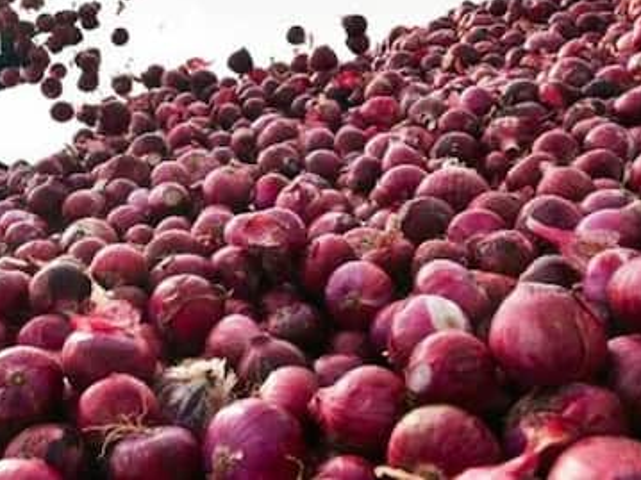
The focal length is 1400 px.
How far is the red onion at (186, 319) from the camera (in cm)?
98.8
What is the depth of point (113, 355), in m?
0.909
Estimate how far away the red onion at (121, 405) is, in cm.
86.4
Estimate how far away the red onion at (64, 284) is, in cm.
102.8
